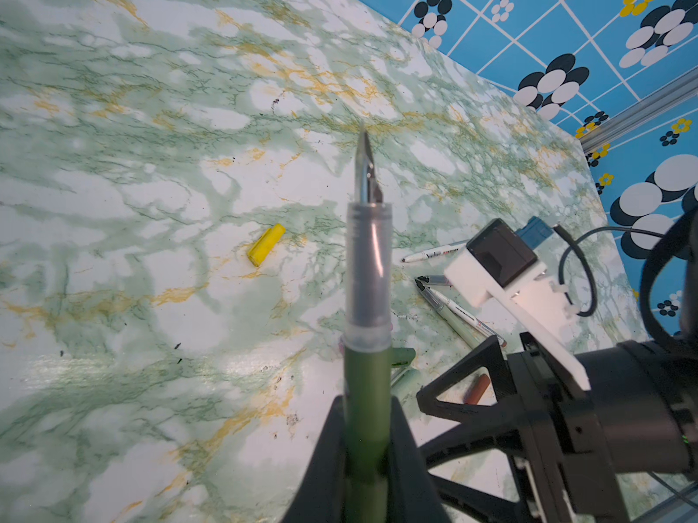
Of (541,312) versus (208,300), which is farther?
(208,300)

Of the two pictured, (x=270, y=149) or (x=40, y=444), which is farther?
(x=270, y=149)

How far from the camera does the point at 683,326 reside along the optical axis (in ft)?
0.48

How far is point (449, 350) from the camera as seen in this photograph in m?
0.33

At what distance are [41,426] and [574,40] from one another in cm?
87.3

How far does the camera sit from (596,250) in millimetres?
588

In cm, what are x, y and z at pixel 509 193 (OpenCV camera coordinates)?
(27.6, -11.0, 48.9)

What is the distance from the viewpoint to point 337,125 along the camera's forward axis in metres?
0.35

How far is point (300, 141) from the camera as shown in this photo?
0.32 metres

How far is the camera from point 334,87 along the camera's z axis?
0.36 meters

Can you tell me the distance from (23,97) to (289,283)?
228mm

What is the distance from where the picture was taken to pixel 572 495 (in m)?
0.13

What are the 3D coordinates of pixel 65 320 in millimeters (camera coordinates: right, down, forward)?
(-178, 34, 193)

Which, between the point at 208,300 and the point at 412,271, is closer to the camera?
the point at 208,300

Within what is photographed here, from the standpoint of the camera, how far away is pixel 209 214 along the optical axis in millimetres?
252

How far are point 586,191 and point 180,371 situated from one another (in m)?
0.84

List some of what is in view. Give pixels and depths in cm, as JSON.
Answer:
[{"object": "dark green pen", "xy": [366, 317], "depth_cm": 6.3}, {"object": "white printed pen", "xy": [436, 250], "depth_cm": 36.0}]

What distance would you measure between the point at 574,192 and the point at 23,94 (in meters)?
0.84
